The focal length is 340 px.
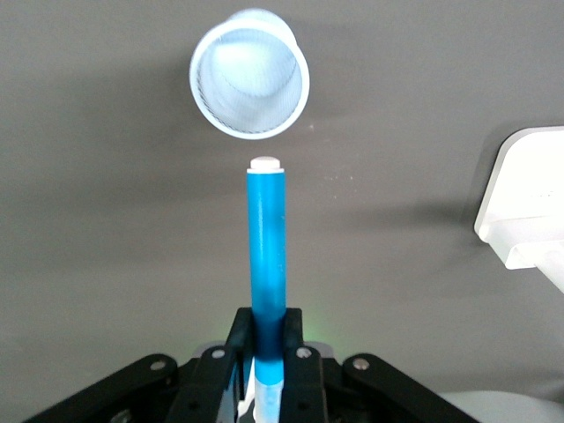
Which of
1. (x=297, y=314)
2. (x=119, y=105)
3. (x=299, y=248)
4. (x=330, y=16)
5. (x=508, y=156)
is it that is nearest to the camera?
(x=297, y=314)

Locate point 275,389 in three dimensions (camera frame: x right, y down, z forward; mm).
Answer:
(-4, 82, 159)

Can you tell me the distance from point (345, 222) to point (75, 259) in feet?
1.297

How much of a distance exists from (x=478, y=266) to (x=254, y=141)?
0.404 metres

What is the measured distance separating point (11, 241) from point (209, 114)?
1.305 ft

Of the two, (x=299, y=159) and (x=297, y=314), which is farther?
(x=299, y=159)

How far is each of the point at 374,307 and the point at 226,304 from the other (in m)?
0.253

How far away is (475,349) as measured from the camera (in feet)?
2.233

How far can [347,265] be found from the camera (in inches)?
20.54

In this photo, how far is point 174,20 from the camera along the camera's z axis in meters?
0.317

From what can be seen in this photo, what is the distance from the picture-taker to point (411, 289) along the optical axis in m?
0.562

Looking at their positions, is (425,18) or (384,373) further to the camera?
(425,18)

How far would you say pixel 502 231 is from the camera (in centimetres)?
43.7

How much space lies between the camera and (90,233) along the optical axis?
1.532 ft

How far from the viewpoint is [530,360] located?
71.8 centimetres

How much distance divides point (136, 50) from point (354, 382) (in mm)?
352

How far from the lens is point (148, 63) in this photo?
338 mm

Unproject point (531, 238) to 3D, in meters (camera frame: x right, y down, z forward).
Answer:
(0.305, 0.032, 0.416)

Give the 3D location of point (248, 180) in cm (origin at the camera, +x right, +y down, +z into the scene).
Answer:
(-1.5, -1.3, 13.8)

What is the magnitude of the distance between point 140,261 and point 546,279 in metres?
0.651

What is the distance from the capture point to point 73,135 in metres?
0.381

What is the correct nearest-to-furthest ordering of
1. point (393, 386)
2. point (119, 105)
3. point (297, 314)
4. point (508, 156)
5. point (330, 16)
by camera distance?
point (393, 386)
point (297, 314)
point (330, 16)
point (119, 105)
point (508, 156)
